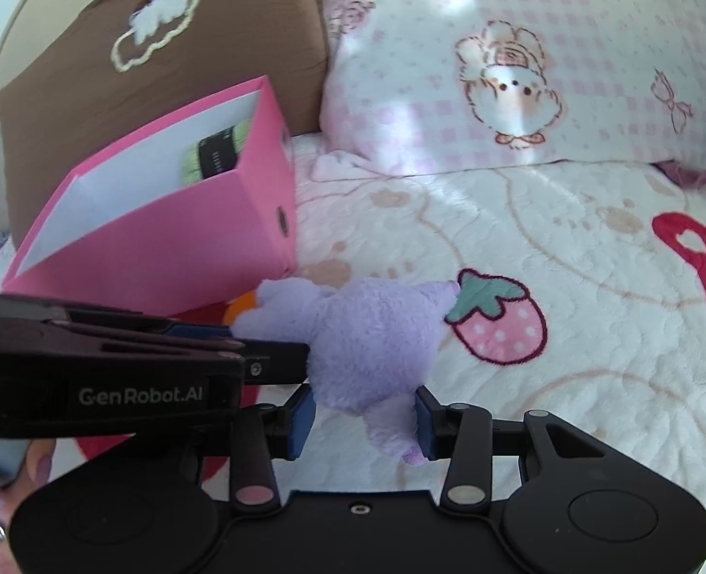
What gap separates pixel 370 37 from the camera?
30.4 centimetres

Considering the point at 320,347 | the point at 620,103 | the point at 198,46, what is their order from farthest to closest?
the point at 198,46 > the point at 620,103 > the point at 320,347

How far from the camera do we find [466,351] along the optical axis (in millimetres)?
209

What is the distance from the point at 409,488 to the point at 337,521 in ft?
0.443

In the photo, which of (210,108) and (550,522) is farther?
(210,108)

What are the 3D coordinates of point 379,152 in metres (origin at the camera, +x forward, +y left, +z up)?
(0.326, -0.025, 0.128)

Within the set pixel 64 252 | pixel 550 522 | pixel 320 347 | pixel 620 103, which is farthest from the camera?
pixel 620 103

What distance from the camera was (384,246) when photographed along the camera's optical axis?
11.10 inches

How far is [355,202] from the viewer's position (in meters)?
0.323

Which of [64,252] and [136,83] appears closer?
[64,252]

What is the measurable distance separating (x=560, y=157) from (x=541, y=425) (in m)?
0.317

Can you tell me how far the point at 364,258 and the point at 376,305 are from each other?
0.472 ft

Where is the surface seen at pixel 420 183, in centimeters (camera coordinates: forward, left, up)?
(32.0, -6.2, 9.6)

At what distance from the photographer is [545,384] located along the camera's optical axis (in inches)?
7.11

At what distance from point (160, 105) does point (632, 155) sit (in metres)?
0.544

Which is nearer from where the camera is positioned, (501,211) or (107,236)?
(107,236)

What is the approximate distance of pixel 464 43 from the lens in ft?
0.921

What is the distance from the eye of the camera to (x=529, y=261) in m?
0.240

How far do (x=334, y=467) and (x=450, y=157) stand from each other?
0.277 m

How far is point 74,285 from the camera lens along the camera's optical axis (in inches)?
9.32

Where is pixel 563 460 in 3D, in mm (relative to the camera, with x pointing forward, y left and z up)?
(59, -44, -35)

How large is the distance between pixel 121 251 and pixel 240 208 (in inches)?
3.95

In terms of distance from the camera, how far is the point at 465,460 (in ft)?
0.217
